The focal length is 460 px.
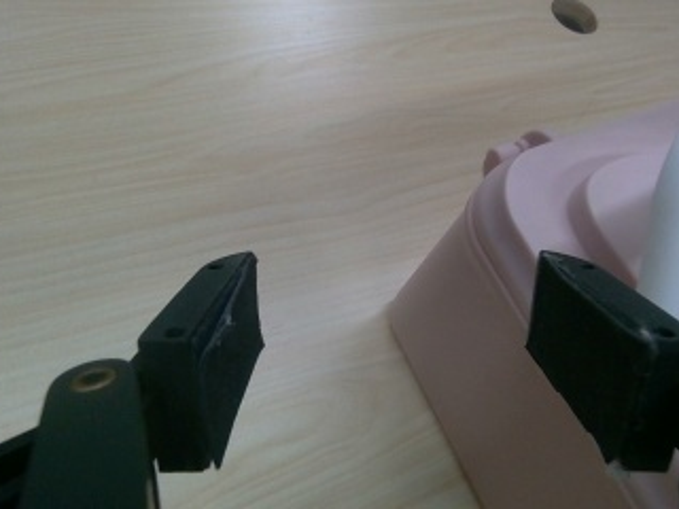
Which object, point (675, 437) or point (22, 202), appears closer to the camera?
point (675, 437)

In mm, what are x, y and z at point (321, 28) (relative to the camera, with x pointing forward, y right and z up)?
(363, -14, 178)

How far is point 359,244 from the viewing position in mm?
293

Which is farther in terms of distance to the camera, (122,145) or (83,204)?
(122,145)

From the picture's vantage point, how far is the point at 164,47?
0.327 m

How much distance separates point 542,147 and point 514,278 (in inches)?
1.90

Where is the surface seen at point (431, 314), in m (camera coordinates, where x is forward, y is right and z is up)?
(0.224, 0.045, -0.029)

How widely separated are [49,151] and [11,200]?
3.7 cm

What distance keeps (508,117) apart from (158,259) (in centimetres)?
28.0

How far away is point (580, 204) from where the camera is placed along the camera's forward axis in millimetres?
143

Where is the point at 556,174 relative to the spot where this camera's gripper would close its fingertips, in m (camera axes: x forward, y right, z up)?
(0.041, 0.062, 0.035)

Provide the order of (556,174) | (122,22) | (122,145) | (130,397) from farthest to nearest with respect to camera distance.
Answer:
(122,22) → (122,145) → (556,174) → (130,397)

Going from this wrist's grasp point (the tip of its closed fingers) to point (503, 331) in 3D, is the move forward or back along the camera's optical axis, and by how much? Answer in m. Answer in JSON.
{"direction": "forward", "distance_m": 0.060}

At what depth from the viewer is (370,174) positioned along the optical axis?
1.036 feet

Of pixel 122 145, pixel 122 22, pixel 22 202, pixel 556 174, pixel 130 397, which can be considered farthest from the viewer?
pixel 122 22

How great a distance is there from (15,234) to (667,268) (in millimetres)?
297

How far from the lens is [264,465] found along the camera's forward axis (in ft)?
0.763

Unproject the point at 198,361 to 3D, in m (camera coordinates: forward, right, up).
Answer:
(0.070, -0.021, -0.016)

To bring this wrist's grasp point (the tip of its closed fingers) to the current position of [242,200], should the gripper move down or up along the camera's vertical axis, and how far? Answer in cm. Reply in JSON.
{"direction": "up", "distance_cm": 4.1}

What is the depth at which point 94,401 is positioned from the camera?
0.062 m

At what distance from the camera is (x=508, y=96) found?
37.2 centimetres

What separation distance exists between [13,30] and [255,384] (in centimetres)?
28.4

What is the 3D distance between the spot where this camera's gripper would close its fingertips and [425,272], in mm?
111

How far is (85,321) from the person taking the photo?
245 millimetres

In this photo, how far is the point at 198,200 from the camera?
0.284m

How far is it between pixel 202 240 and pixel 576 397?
231mm

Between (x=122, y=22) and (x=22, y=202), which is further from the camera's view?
(x=122, y=22)
